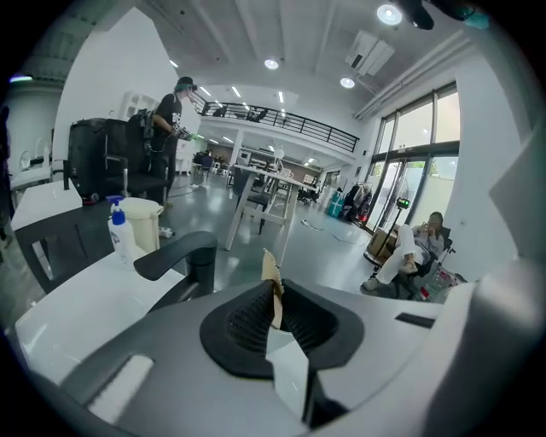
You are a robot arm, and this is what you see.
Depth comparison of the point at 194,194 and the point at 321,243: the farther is the point at 194,194.
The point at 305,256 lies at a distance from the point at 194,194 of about 2.31 m.
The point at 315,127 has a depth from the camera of 4.72 m.
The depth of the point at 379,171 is 3.51 m.
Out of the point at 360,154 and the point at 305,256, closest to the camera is the point at 305,256.
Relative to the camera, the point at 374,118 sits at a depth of 3.56 m.
